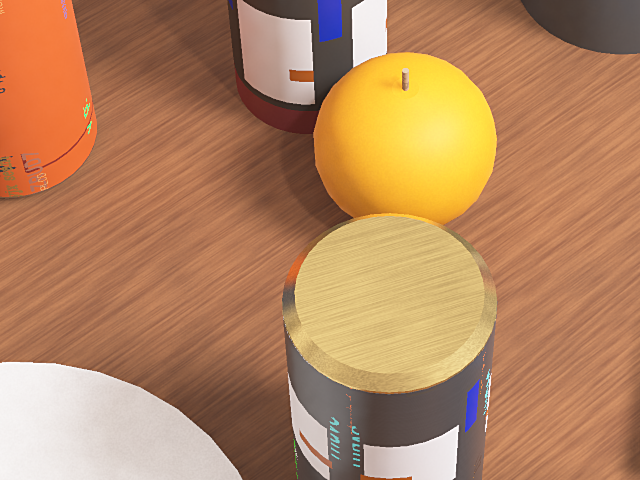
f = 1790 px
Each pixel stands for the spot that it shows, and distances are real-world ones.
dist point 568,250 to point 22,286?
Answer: about 0.214m
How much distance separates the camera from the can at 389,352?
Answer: about 0.533m
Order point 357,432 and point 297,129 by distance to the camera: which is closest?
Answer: point 357,432
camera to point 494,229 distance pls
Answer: about 0.709m
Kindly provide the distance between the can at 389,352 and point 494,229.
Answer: about 0.186m
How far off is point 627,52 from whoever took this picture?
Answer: about 0.759m
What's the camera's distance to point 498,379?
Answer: about 0.668m
